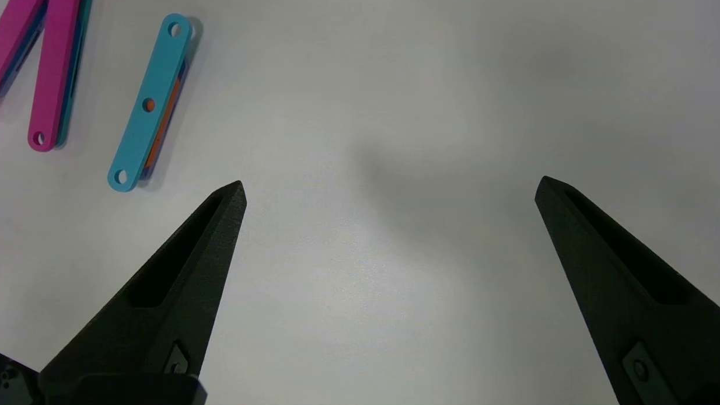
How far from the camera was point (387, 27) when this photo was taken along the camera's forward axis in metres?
0.227

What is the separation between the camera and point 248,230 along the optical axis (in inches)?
9.56

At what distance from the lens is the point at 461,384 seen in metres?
0.218

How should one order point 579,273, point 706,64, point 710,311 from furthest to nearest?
point 706,64, point 579,273, point 710,311

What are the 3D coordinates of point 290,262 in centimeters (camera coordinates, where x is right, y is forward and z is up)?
(-4.4, 23.8, -3.8)

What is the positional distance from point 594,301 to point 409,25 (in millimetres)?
187

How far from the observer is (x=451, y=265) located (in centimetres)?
22.0

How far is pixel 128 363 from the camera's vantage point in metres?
0.062

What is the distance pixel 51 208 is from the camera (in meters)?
0.271

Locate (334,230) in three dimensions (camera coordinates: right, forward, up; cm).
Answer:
(-1.5, 23.2, -1.7)

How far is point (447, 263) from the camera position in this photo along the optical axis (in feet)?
0.722

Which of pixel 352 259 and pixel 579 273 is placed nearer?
pixel 579 273

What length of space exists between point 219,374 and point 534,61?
10.70 inches

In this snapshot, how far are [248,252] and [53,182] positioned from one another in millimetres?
157

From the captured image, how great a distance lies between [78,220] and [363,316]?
212 mm

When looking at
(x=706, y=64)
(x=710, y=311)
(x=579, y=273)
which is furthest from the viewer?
(x=706, y=64)

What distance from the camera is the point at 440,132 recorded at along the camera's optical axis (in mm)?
221

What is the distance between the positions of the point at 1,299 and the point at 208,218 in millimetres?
295

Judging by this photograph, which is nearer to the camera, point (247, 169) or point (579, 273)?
point (579, 273)

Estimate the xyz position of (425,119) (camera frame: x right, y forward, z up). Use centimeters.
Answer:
(3.8, 22.3, 4.8)

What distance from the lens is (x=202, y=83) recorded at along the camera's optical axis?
0.248 metres

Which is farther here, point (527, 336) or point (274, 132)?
point (274, 132)

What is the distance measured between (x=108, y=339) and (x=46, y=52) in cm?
28.1
